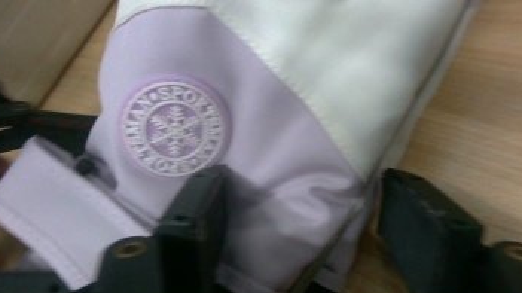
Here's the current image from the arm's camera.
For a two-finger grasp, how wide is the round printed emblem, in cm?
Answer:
3.3 cm
